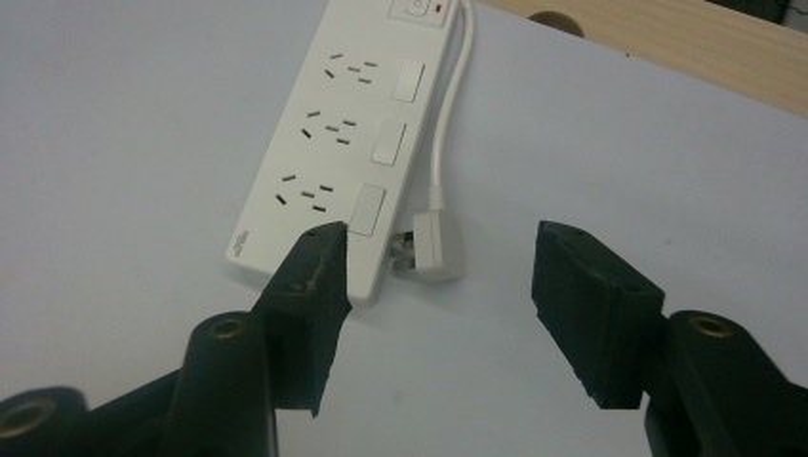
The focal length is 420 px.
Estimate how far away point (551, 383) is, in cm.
22.6
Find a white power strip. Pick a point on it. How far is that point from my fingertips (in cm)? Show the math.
Where the fingertips would meet: at (436, 252), depth ≈ 11.2 cm
White power strip: at (332, 178), depth ≈ 23.9 cm
Ahead = object depth − fingertip depth = 23.9 − 11.2 = 12.7 cm
Right of the fingertips ≈ -5.0 cm
Down from the fingertips ≈ -3.5 cm
Total distance = √(ahead² + right² + down²) = √(12.7² + (-5.0)² + (-3.5)²) = 14.1 cm
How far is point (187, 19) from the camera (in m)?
0.308
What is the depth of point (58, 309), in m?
0.248
